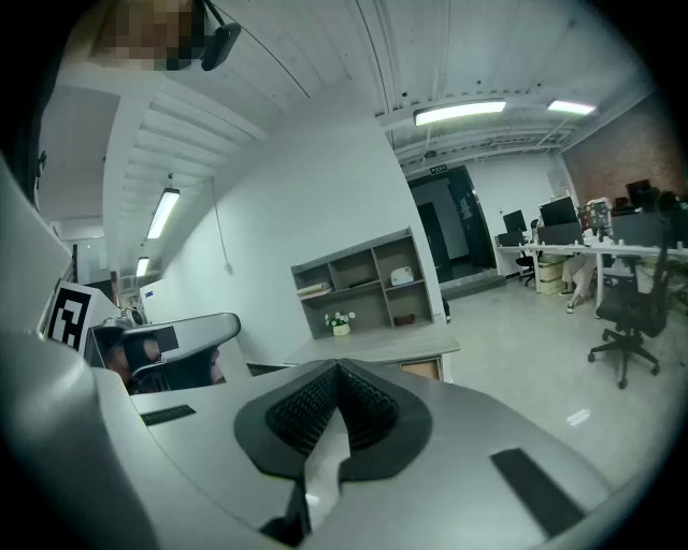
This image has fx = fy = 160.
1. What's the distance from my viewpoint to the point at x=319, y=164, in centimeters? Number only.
111.2
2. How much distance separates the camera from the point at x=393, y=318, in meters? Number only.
1.052
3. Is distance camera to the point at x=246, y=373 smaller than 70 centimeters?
no
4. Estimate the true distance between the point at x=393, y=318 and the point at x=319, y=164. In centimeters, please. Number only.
127.3
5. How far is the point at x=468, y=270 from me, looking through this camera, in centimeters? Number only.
320.0
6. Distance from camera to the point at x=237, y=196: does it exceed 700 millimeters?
yes
